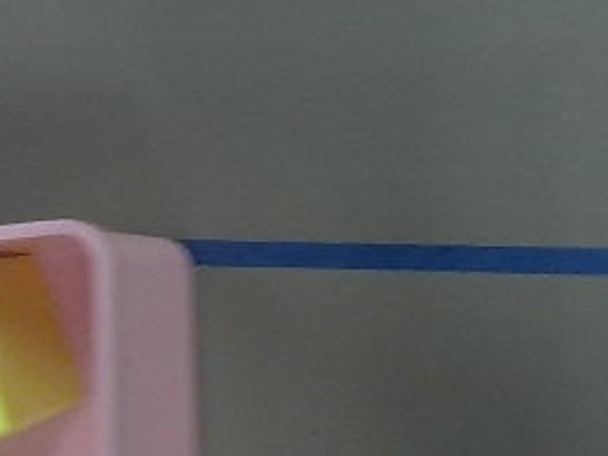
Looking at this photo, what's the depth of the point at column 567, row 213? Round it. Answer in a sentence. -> From where the picture was taken, the point at column 567, row 213 is about 39 cm away.
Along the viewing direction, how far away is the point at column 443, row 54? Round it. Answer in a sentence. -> From where the picture was taken, the point at column 443, row 54 is about 39 cm away.
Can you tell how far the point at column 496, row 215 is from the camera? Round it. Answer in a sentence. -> The point at column 496, row 215 appears at a camera distance of 39 cm.
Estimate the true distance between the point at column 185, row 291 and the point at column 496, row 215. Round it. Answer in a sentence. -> The actual distance between the point at column 185, row 291 and the point at column 496, row 215 is close to 12 cm.
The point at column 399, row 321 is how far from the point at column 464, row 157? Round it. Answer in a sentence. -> The distance separating the point at column 464, row 157 and the point at column 399, row 321 is roughly 7 cm.
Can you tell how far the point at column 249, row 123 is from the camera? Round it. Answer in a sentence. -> The distance between the camera and the point at column 249, row 123 comes out to 40 cm.
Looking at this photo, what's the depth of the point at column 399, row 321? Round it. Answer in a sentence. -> The camera depth at the point at column 399, row 321 is 40 cm.
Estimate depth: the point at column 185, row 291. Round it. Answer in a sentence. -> The distance between the camera and the point at column 185, row 291 comes out to 40 cm.
